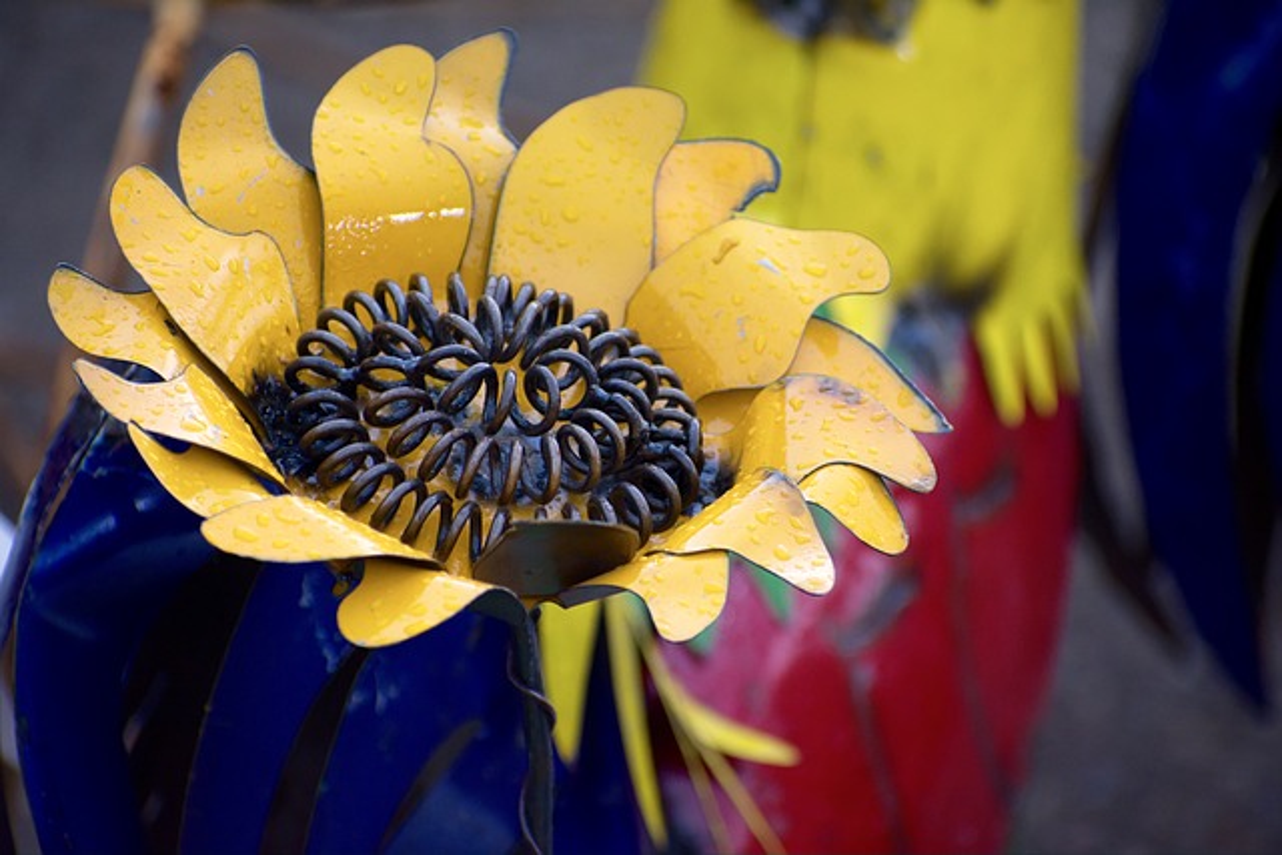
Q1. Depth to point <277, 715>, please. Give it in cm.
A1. approx. 81.1 centimeters

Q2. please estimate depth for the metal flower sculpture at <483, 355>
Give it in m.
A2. approx. 0.785 meters

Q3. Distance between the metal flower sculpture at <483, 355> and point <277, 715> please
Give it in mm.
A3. approx. 134 millimeters

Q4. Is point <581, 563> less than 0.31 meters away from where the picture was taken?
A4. no

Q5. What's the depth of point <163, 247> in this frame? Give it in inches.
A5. approx. 29.8 inches

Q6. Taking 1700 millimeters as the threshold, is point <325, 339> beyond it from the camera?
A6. no

